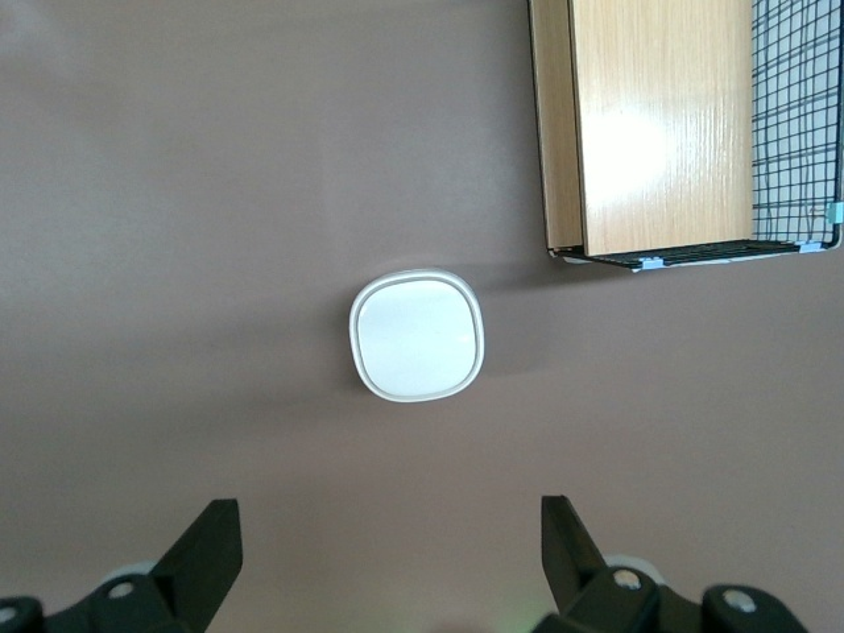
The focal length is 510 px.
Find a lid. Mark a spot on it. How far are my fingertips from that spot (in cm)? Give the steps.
Where the fingertips would meet: pixel (395, 492), depth ~ 15.5 cm
Lid: pixel (414, 322), depth ~ 50.3 cm
Forward = object depth - fingertip depth = 50.3 - 15.5 = 34.8 cm
Right of the fingertips ~ -0.3 cm
Down from the fingertips ~ -4.8 cm
Total distance = sqrt(forward**2 + right**2 + down**2) = sqrt(34.8**2 + (-0.3)**2 + (-4.8)**2) = 35.1 cm
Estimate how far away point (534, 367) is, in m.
0.66
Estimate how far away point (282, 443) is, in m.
0.67
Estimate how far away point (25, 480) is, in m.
0.68
